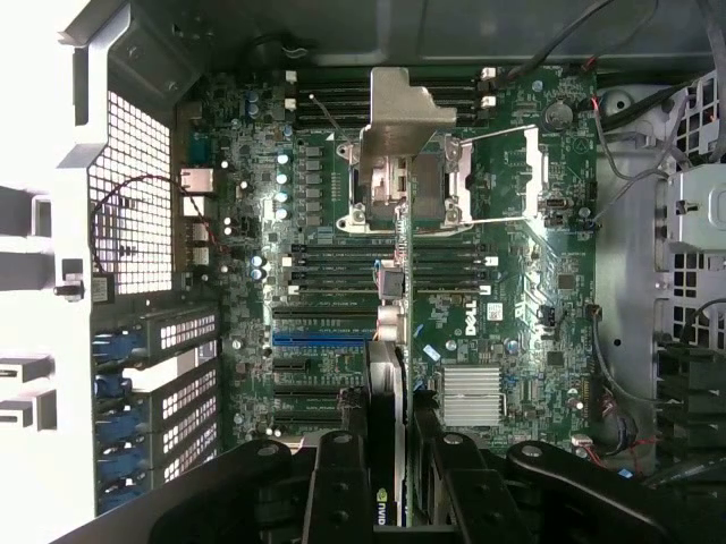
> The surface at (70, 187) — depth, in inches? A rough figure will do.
8 inches
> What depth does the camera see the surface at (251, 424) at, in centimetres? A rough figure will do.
35 centimetres
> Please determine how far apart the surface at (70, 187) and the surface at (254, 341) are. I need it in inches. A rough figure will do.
7 inches
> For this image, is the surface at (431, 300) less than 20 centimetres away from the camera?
no
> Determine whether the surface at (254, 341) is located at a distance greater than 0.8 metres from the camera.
no
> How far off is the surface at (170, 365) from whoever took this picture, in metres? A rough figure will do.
0.27 metres
